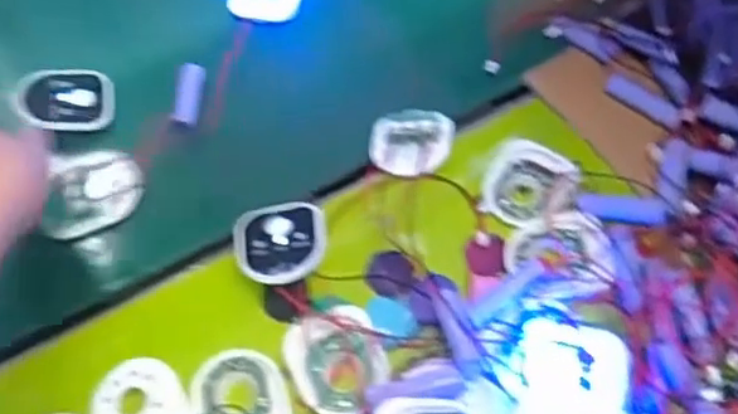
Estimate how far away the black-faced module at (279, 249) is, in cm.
44.3
